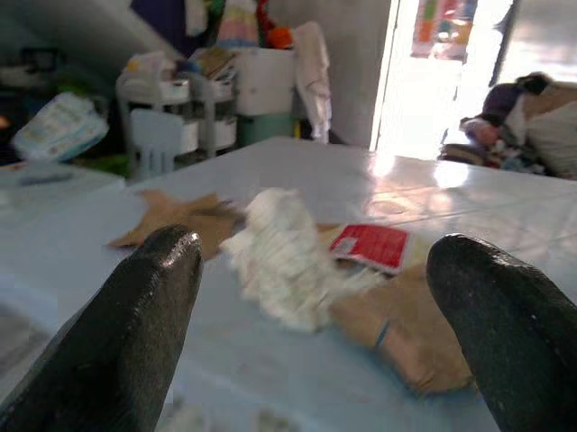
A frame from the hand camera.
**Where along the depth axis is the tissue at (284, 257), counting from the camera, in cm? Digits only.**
35.8

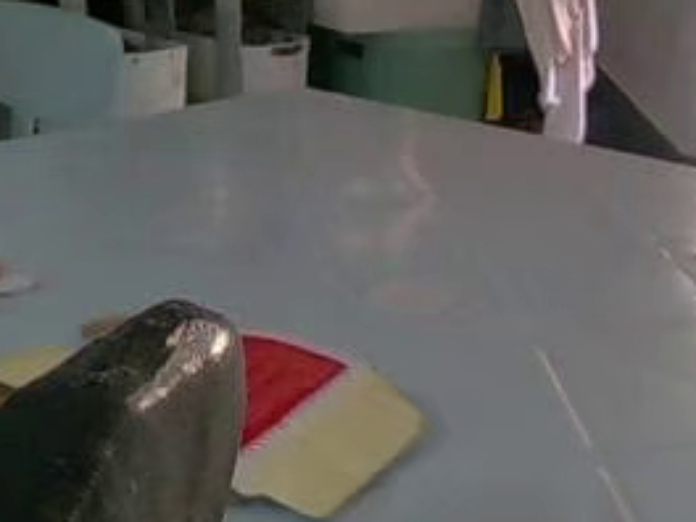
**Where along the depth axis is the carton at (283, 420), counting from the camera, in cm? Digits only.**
38.7

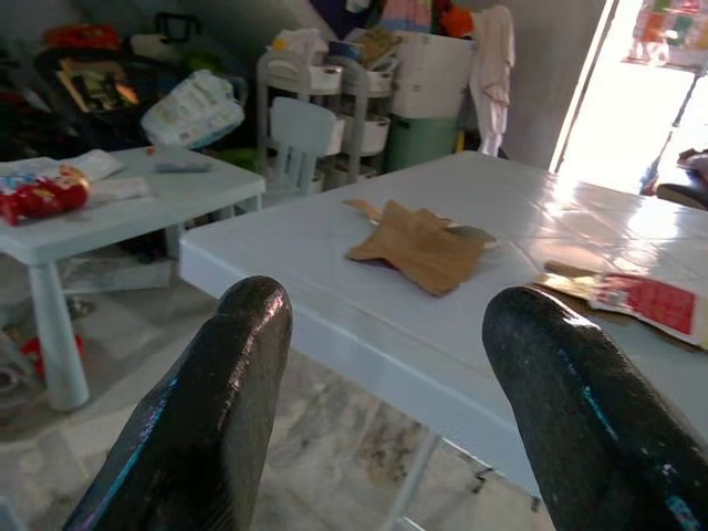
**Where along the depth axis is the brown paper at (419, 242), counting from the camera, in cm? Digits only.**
44.6

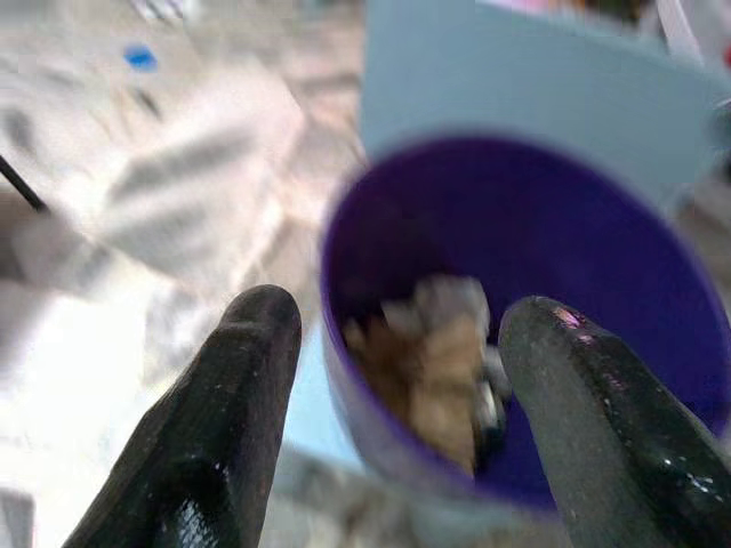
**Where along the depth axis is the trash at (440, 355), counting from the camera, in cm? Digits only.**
44.9

